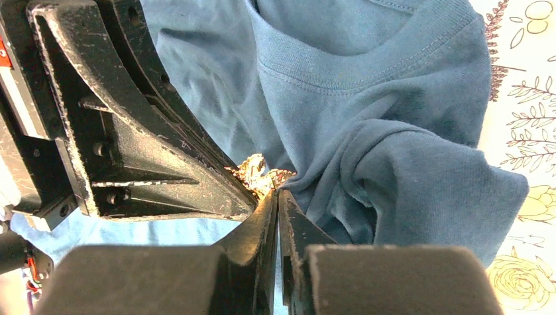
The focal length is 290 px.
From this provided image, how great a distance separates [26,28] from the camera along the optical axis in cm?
9.6

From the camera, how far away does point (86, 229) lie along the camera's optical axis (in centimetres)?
35.1

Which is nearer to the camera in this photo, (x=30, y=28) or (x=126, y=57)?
(x=30, y=28)

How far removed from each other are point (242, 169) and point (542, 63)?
0.142 metres

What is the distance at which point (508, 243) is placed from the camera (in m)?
0.133

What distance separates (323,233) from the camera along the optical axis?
89mm

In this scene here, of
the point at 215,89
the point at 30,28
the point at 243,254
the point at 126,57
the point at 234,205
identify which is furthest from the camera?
the point at 215,89

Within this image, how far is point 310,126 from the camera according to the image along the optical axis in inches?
6.13

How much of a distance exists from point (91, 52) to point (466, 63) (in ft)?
0.513

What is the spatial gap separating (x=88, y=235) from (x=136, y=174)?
0.268 m

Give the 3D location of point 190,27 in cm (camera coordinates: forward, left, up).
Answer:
(22.3, 6.8, 10.1)

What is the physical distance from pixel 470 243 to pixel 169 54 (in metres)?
0.246

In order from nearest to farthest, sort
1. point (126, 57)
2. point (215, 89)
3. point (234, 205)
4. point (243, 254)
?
point (243, 254) → point (126, 57) → point (234, 205) → point (215, 89)

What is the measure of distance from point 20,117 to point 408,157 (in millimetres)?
148

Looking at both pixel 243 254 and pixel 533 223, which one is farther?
pixel 533 223

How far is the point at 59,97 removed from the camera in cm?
10.9

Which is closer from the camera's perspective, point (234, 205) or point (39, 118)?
point (39, 118)

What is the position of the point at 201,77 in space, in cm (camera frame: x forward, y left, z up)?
(22.8, 6.1, 6.4)

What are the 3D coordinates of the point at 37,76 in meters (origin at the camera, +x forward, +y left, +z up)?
(0.102, 0.086, 0.029)

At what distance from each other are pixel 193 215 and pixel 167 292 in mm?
124

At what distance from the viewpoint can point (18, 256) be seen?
44.6 centimetres

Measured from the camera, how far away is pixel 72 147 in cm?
12.1

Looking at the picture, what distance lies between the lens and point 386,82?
0.140 meters
